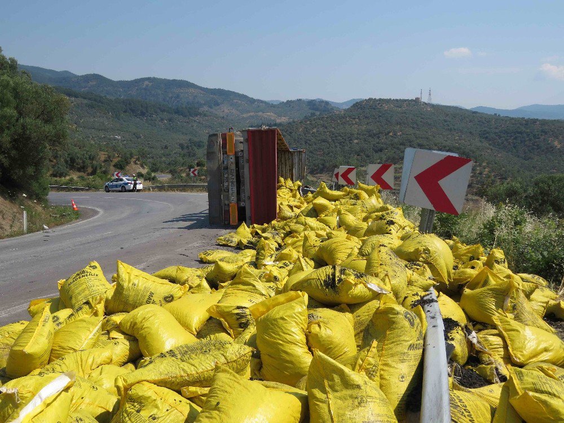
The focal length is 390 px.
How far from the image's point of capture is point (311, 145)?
52.5 metres

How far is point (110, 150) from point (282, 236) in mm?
45518

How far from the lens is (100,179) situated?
3375 centimetres

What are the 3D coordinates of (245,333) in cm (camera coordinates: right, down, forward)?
(-25, 85, 273)

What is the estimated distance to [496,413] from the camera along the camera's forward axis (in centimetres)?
187

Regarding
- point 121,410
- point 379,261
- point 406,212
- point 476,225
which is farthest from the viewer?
point 406,212

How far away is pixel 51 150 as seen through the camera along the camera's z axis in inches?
637

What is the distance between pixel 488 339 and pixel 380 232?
251cm

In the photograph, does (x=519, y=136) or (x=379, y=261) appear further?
(x=519, y=136)

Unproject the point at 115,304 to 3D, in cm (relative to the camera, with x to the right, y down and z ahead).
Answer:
(-142, 80, 334)

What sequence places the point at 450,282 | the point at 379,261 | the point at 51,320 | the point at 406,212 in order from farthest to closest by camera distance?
the point at 406,212, the point at 450,282, the point at 379,261, the point at 51,320

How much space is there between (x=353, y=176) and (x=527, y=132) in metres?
47.3

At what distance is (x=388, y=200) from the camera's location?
1105 cm

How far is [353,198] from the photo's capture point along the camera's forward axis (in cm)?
826

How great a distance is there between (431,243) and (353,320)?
58.4 inches

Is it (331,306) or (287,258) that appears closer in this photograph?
(331,306)

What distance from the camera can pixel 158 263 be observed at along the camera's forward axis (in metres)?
6.39

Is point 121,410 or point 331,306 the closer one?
point 121,410

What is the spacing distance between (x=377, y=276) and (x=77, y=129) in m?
71.0

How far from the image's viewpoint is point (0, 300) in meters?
4.92

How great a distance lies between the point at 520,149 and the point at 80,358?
5185 cm

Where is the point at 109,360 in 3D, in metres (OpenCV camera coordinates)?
(-1.12, 0.97, 2.54)

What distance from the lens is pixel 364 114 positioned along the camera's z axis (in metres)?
65.6
